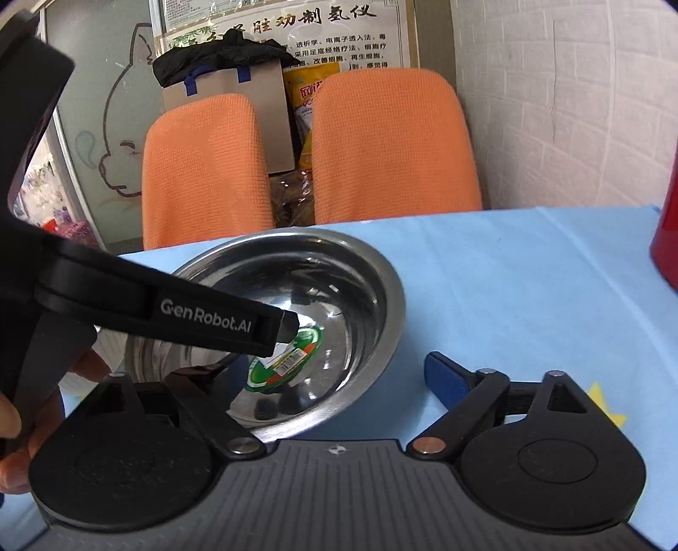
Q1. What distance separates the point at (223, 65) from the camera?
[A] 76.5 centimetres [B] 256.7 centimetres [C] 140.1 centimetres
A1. A

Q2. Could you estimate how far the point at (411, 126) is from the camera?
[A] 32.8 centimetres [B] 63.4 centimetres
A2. B

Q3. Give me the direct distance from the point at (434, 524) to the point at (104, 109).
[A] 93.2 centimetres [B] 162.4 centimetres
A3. B

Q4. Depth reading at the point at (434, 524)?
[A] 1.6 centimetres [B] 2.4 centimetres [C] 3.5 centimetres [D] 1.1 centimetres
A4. C

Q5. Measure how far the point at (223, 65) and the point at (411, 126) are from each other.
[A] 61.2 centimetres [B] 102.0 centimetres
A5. A

